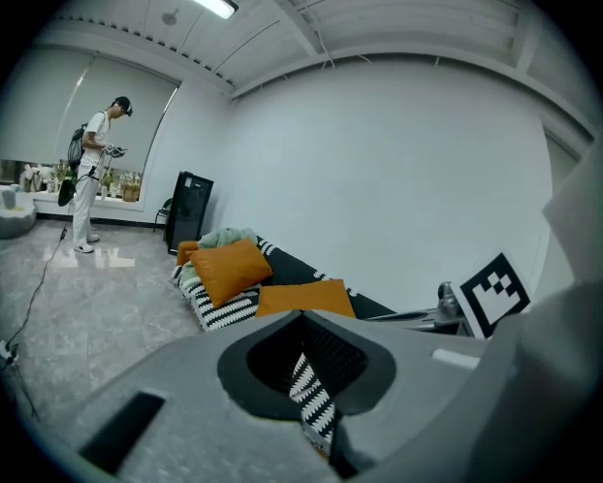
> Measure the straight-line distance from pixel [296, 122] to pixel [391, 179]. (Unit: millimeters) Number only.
1129
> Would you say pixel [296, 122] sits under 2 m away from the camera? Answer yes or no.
Yes
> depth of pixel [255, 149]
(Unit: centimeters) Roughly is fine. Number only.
157
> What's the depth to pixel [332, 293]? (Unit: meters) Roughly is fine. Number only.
0.80
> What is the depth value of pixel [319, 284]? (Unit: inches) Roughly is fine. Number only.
34
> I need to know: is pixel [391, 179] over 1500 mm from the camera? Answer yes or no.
No
